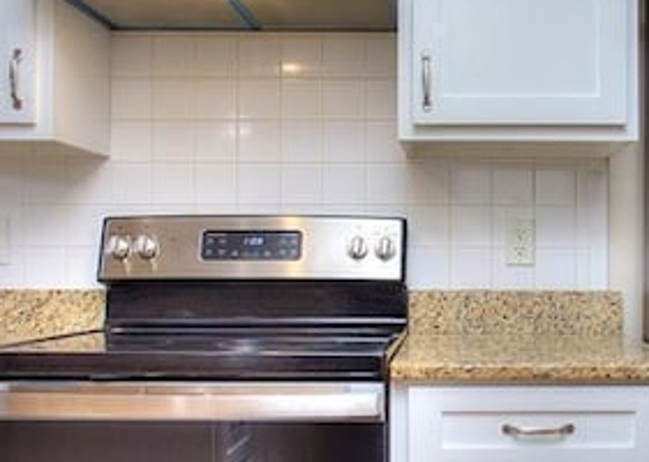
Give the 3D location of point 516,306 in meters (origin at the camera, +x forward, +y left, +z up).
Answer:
(1.73, -0.48, -0.19)

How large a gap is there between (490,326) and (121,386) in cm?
86

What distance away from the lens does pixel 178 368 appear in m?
1.31

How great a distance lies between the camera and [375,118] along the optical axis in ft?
6.10

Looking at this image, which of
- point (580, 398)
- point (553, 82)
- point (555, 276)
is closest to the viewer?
point (580, 398)

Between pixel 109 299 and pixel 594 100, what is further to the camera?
pixel 109 299

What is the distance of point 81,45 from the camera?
182 centimetres

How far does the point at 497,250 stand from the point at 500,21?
59 centimetres

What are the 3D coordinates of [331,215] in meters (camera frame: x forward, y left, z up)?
(1.82, -0.03, 0.04)

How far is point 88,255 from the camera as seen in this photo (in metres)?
1.97

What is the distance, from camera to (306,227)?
70.0 inches

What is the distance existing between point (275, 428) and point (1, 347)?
1.76ft

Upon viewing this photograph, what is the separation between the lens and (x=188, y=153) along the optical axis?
6.36ft

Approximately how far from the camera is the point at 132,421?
1.32 metres

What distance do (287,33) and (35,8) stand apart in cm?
56

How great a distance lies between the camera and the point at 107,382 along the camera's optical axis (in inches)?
52.6

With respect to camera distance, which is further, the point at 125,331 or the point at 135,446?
the point at 125,331

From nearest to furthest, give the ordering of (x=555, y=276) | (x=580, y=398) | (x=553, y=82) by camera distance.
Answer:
(x=580, y=398) < (x=553, y=82) < (x=555, y=276)

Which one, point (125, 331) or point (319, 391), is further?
point (125, 331)

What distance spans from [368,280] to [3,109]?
2.81 ft

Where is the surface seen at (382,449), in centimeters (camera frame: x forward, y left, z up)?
(126, -11, -38)

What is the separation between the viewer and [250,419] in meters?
1.27

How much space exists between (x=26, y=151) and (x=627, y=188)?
147 cm
